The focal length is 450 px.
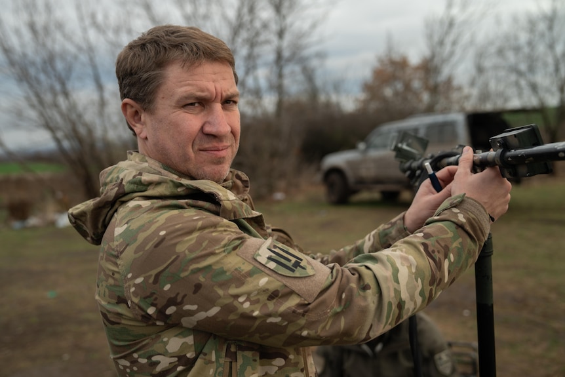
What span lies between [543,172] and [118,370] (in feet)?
4.46

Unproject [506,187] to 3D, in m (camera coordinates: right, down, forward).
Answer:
(0.65, 0.00, 1.32)

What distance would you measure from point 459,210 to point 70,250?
26.8ft

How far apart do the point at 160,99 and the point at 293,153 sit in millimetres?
13690

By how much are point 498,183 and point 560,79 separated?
1794cm

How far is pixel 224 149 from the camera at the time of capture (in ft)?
4.80

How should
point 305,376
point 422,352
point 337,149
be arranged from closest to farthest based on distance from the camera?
point 305,376
point 422,352
point 337,149

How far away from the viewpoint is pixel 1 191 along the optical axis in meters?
16.8

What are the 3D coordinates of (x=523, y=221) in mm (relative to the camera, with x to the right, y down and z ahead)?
(4436, 604, 8352)

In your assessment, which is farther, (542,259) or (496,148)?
(542,259)

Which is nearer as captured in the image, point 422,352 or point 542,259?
point 422,352

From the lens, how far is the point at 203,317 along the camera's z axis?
1120mm

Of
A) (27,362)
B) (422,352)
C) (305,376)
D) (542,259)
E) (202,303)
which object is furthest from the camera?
(542,259)

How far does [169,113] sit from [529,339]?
3.68m

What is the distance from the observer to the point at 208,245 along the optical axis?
1137mm

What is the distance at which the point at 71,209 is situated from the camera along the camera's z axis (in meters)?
1.50

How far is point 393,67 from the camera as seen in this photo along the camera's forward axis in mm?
24141

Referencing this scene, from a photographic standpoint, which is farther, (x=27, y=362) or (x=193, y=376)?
(x=27, y=362)

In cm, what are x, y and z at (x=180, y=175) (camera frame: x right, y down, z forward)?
(-32, -4, 144)

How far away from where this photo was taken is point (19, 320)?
4.91 m

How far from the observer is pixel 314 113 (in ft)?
65.6

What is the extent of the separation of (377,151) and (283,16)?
19.2 ft

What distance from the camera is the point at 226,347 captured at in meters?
1.21
